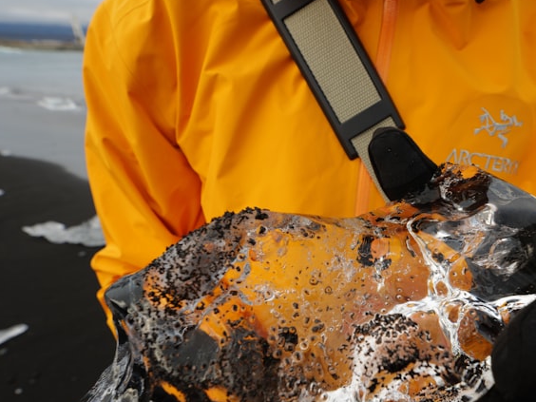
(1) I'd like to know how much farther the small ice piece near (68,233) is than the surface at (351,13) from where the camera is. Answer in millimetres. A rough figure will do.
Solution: 1403 millimeters
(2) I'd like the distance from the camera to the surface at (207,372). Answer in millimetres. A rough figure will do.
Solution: 391 millimeters
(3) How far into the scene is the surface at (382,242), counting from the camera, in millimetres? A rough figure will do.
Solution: 413 millimeters
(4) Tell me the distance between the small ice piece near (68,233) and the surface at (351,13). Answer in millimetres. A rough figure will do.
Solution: 1674 millimeters
